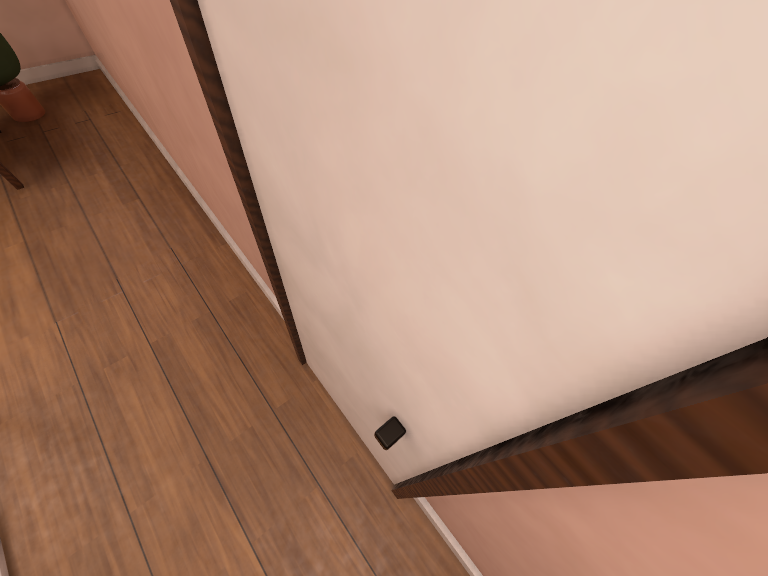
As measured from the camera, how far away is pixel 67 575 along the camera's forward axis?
150.1cm

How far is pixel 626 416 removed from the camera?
0.280 metres

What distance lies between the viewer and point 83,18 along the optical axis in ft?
9.017

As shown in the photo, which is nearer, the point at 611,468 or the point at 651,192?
the point at 651,192

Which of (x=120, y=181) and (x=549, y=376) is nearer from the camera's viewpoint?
(x=549, y=376)

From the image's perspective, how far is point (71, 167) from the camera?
2.851 metres

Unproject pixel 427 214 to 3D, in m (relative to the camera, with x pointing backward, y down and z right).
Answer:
(-0.383, -0.084, 0.050)

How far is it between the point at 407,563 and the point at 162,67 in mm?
2485

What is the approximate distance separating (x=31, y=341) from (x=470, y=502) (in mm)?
2633

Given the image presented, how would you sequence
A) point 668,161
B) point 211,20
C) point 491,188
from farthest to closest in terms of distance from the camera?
point 211,20, point 491,188, point 668,161

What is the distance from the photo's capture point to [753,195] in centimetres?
16.8

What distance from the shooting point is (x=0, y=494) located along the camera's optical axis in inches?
64.33

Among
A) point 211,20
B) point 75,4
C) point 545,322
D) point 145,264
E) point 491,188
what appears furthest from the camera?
point 75,4

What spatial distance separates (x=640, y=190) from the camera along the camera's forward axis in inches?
8.10

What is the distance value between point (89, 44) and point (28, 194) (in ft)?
6.712

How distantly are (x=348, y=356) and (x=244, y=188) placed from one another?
58.6 cm

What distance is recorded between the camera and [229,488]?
1.728 m

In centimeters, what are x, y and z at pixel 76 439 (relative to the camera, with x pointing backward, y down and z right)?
(-178.6, 80.7, -163.8)

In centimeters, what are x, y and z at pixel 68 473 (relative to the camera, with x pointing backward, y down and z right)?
(-170.3, 94.2, -160.2)

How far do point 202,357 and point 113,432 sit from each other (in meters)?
0.556

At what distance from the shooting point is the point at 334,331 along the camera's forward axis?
105.7 cm

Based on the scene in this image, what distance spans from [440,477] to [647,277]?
762 millimetres
